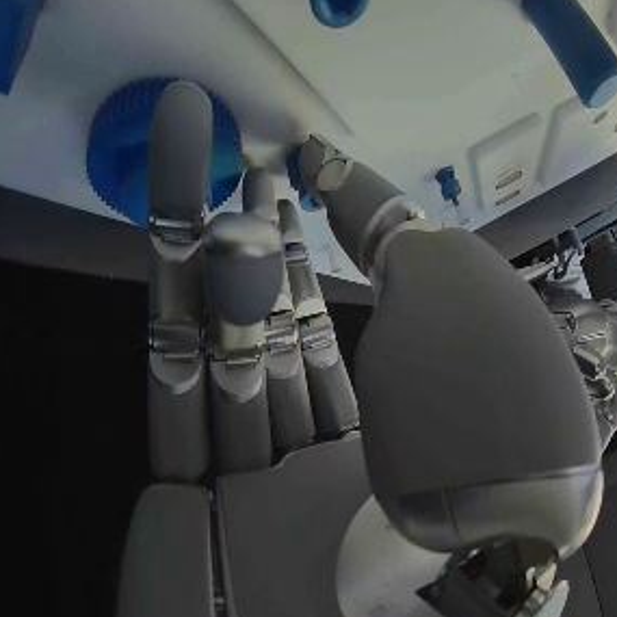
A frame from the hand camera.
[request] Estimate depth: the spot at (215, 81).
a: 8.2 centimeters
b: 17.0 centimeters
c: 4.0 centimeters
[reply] a: 8.2 centimeters
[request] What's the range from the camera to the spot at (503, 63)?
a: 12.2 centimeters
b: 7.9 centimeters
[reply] b: 7.9 centimeters
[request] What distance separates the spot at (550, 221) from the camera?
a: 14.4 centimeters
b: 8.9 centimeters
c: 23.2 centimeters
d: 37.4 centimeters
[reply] d: 37.4 centimeters
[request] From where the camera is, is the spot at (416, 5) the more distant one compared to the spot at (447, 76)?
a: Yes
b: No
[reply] b: No
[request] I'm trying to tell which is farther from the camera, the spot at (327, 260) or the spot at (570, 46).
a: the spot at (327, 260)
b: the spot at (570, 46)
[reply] a: the spot at (327, 260)
